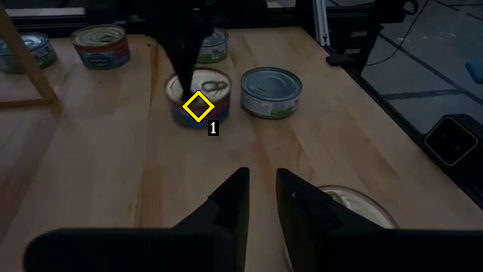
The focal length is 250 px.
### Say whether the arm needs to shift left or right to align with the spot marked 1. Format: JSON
{"value": "left"}

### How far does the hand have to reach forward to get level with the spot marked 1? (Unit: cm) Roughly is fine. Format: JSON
{"value_cm": 19}

